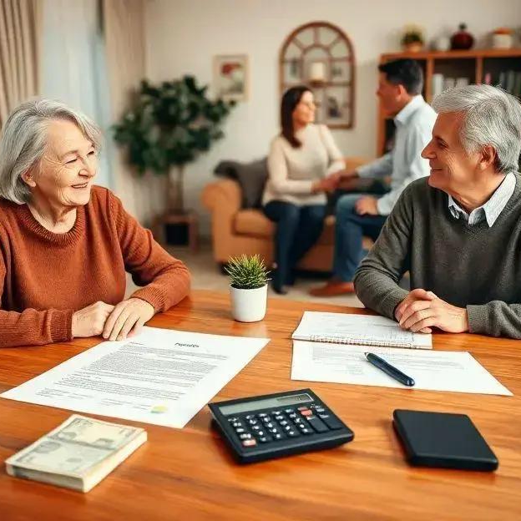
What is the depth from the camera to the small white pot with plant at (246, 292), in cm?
125.8
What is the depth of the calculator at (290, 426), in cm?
78.6
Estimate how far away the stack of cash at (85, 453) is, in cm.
72.9
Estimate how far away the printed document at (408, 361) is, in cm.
101.5
